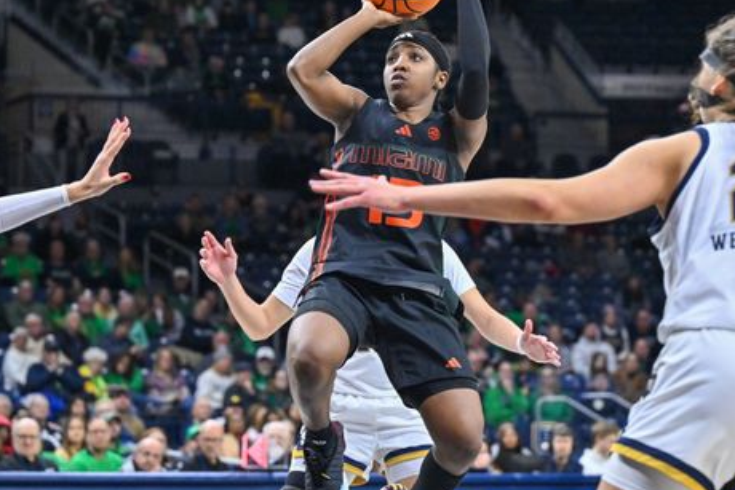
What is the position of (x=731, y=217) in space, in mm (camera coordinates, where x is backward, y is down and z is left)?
(-4568, -71, -950)

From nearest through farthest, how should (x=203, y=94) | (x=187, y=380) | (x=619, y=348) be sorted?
(x=187, y=380), (x=619, y=348), (x=203, y=94)

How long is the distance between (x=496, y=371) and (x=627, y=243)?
6.71 metres

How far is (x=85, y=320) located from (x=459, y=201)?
14.6m

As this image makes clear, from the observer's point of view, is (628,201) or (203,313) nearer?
(628,201)

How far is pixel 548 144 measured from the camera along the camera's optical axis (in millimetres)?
28905

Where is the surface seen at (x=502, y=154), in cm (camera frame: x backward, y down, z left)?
(-2714, -141, -209)

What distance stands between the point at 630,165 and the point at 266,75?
23380 millimetres

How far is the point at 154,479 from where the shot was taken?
13.2 m

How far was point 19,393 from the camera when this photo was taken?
1677 centimetres

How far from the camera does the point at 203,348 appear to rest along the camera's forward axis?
19.6 m

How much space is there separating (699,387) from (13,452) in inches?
399

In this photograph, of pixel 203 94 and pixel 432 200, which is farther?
pixel 203 94

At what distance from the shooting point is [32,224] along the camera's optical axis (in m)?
22.2

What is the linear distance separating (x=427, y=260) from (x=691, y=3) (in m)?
26.9

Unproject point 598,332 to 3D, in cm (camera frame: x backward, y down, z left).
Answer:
(-2168, 109, -287)

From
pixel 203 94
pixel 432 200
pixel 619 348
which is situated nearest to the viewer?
pixel 432 200

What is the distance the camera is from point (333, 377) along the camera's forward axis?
6.47 metres

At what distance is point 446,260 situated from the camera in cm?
770

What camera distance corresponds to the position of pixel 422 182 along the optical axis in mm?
6827

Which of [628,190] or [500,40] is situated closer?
[628,190]

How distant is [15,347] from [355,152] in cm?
1079

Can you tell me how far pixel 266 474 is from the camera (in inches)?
547
